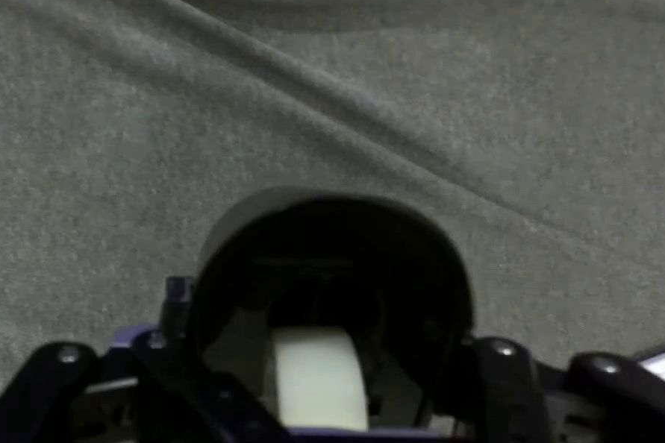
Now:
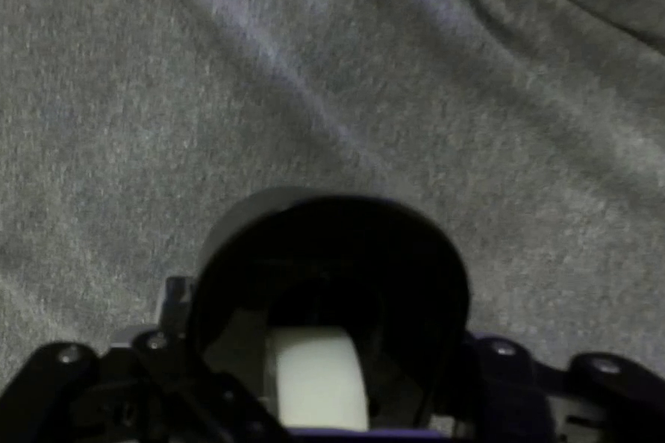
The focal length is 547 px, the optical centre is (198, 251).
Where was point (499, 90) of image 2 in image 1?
[41, 11]
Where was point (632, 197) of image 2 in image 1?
[162, 77]
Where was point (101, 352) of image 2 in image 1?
on the gripper
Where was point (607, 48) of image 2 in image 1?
out of view
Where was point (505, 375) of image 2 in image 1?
on the gripper
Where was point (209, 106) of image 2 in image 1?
out of view
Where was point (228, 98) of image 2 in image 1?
out of view
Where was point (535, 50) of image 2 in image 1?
out of view
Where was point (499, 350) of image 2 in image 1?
on the gripper
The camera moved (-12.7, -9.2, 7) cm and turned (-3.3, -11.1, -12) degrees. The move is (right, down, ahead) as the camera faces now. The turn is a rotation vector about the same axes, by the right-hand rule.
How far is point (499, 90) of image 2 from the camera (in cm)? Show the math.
In image 1: (41, 11)
Lens distortion: small
Corrected for the turn = (41, 11) rotated by (3.3, 11.1, 12) degrees = (203, -37)
Parallax in x = 203 - 499 = -296 px
Pixels from centre = 203 - 198 = 5 px
Depth = (focal length * move right - pixels from centre * move ahead) / parallax = (547 * (-12.7) - 5 * 7) / (-296) = (-6946.9 - 35) / (-296) = -6981.9 / (-296) = 23.6 cm
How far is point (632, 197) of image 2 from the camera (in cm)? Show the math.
In image 1: (162, 77)
Lens distortion: small
Corrected for the turn = (162, 77) rotated by (3.3, 11.1, 12) degrees = (310, 47)
Parallax in x = 310 - 632 = -322 px
Pixels from centre = 310 - 198 = 112 px
Depth = (focal length * move right - pixels from centre * move ahead) / parallax = (547 * (-12.7) - 112 * 7) / (-322) = (-6946.9 - 784) / (-322) = -7730.9 / (-322) = 24.0 cm
